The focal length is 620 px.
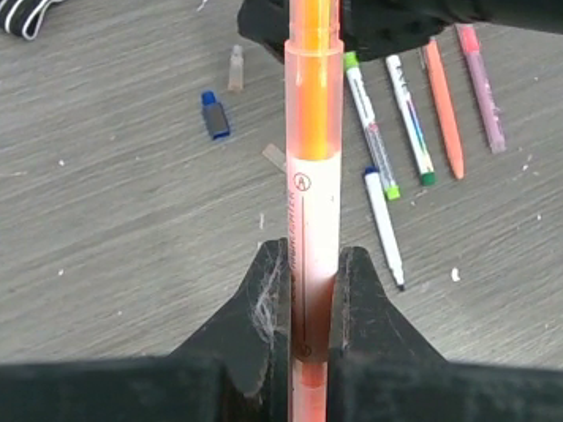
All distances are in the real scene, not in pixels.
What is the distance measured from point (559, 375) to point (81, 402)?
0.027 metres

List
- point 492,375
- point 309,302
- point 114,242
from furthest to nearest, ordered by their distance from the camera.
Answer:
point 114,242 → point 309,302 → point 492,375

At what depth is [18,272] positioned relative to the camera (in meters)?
0.397

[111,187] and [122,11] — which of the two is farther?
[122,11]

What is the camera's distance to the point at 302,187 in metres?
0.109

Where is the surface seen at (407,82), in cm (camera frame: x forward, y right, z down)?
(45.6, 9.4, -9.6)

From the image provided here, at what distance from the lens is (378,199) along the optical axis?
425 millimetres

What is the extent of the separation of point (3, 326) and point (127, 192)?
0.362 ft

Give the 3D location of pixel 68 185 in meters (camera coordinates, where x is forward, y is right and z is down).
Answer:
(0.414, -0.139, -0.017)

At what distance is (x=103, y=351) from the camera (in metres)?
0.391

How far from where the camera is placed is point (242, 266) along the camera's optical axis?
412 millimetres

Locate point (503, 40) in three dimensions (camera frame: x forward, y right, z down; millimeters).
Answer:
(474, 175, -135)

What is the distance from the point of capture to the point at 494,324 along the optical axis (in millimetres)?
418

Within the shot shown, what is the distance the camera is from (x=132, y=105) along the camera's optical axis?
0.431 meters

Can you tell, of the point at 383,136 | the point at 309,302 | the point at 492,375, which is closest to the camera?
the point at 492,375

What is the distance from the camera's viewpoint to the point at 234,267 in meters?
0.411

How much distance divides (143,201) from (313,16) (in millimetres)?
336

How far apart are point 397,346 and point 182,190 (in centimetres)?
34.7

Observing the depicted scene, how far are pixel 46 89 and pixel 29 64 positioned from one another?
23 mm

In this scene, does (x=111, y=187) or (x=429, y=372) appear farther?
(x=111, y=187)

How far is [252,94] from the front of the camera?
1.450 feet

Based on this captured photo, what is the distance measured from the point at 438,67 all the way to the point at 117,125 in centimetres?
23.5

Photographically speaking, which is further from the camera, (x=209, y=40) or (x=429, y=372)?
(x=209, y=40)
